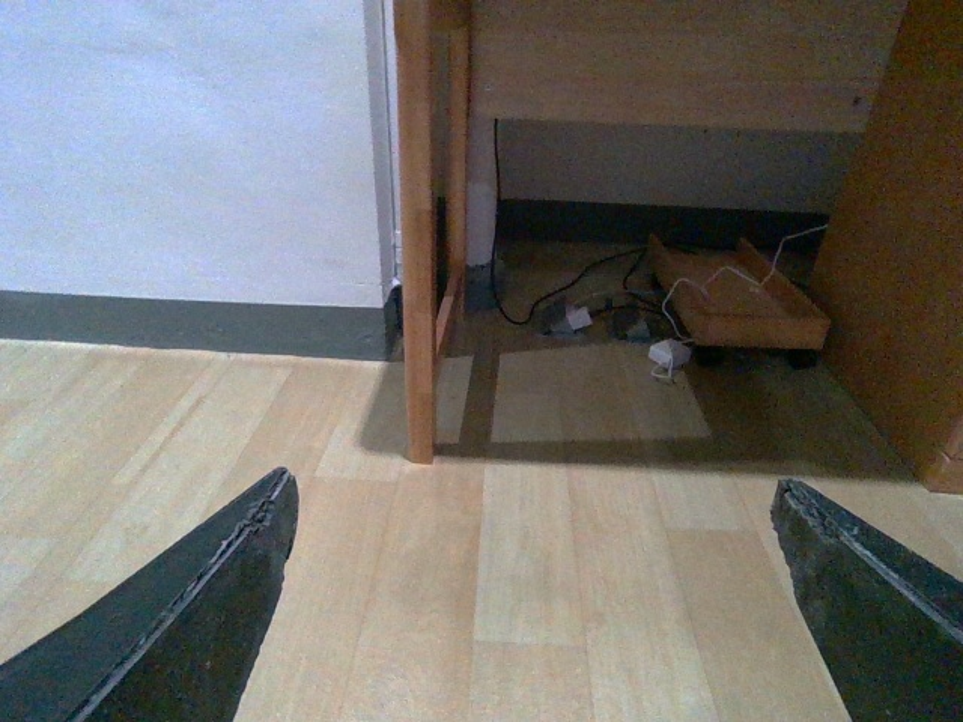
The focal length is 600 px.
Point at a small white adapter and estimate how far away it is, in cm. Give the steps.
Position in the image: (670, 352)
Endpoints: (651, 345), (685, 362)
Size in pixels = sqrt((685 - 651)^2 + (362 - 345)^2) = 38 px
Real size: about 6.9 cm
Distance = focal length * real size / size in pixels = 600 * 6.9 / 38 = 108.9 cm
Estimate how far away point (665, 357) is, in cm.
112.0
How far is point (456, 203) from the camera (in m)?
1.163
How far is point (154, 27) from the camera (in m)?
0.972
